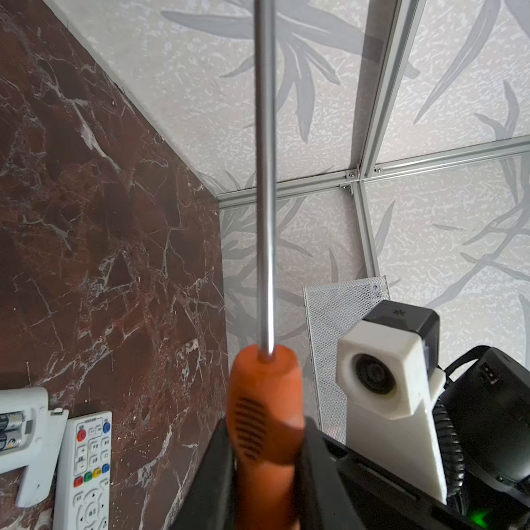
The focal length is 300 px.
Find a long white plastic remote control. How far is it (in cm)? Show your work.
Pixel: (81, 503)
Edge pixels: (57, 469), (110, 471)
Size in the image = √((110 - 57)² + (471 - 469)²) = 53 px
Actual size ≈ 4.7 cm
Depth = focal length · actual size / size in the image = 300 · 4.7 / 53 = 26.6 cm
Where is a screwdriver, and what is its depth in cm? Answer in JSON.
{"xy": [264, 418], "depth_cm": 7.3}
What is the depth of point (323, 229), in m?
0.786
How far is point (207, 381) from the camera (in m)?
0.567
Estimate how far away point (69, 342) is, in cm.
27.7
